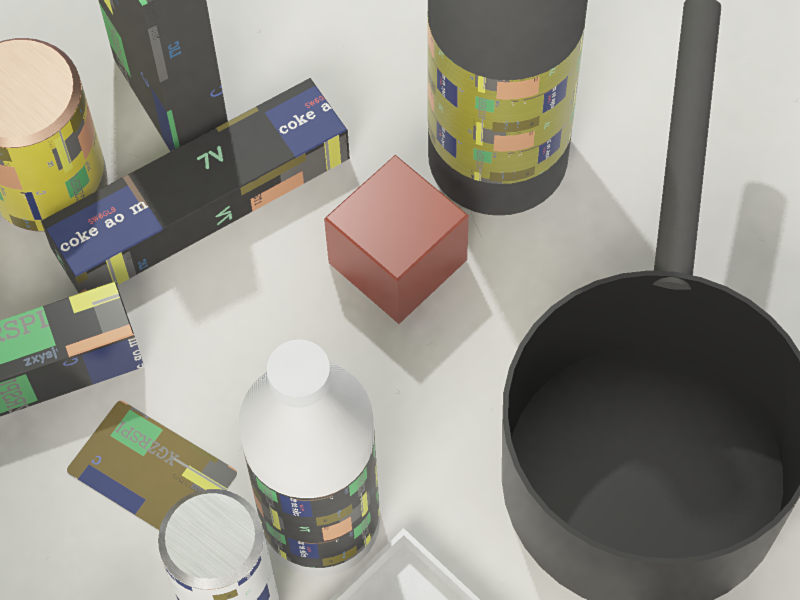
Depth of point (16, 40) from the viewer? 1151 mm
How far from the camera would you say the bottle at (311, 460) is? 979 mm
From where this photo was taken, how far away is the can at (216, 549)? 988 mm
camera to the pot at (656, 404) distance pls 1160 mm
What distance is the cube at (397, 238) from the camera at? 1148 mm
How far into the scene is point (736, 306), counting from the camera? 1097 mm
